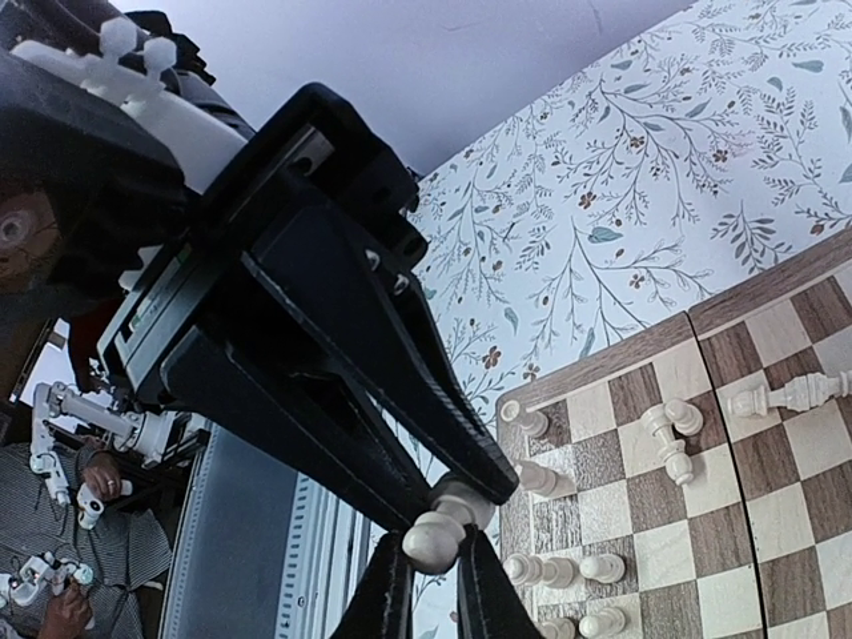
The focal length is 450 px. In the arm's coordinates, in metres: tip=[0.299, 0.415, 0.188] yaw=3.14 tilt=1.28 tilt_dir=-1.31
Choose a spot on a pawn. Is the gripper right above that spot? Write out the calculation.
Pawn: at (605, 569)
Going straight down, the gripper lands at: (644, 580)
Offset right in the picture ~ -0.012 m
Offset up in the picture ~ 0.009 m
Picture right, in the arm's axes = (cos(yaw), sin(yaw)) = (cos(3.14), sin(3.14)) = (-1.000, 0.002)
Picture up, in the arm's axes = (-sin(yaw), cos(yaw)) = (-0.002, -1.000)
Move = offset right * picture right + offset up * picture up = -0.012 * (-1.000, 0.002) + 0.009 * (-0.002, -1.000) = (0.012, -0.009) m
Target = tip + move = (0.299, 0.415) + (0.012, -0.009) = (0.311, 0.406) m
Distance to move = sqrt(0.012**2 + (-0.009)**2) = 0.015 m
Lined up (within 0.02 m)? 0.015 < 0.02, so yes
